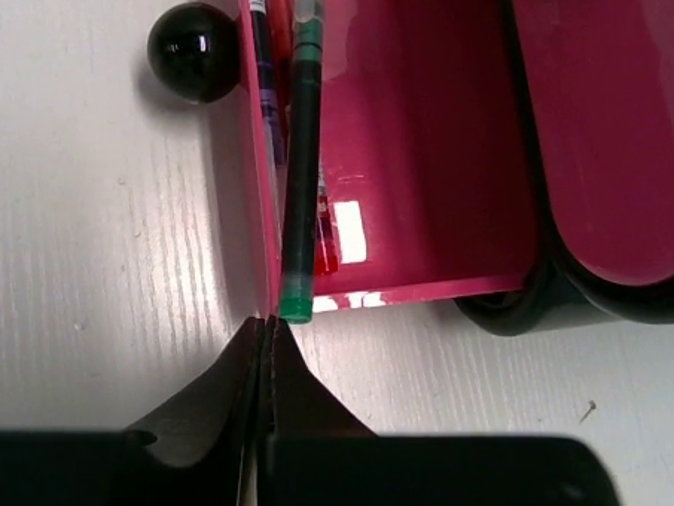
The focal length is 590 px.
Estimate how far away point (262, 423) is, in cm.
8.4
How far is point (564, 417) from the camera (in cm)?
22.3
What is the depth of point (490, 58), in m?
0.222
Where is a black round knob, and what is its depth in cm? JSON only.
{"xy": [192, 42], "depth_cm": 17.4}
